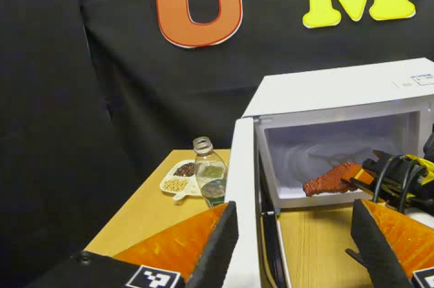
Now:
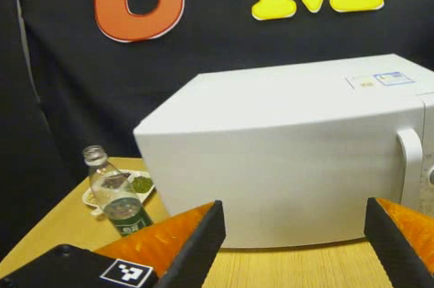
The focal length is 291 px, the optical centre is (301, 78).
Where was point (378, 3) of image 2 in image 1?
[411, 12]
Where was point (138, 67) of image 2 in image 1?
[200, 70]
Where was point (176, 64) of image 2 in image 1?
[236, 67]
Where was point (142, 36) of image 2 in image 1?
[204, 42]
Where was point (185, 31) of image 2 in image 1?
[243, 38]
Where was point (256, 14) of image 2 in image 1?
[306, 22]
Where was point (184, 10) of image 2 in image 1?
[242, 19]
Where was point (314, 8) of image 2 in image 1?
[356, 17]
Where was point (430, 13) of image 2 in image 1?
out of view
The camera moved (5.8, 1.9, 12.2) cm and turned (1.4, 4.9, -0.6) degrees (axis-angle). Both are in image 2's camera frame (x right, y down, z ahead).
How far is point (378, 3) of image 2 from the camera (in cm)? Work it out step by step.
In image 1: (411, 12)
Lens distortion: too large to triangulate
Depth by eye: about 71.1 cm
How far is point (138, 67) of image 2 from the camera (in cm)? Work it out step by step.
In image 1: (200, 70)
Lens distortion: too large to triangulate
Depth by eye: about 64.7 cm
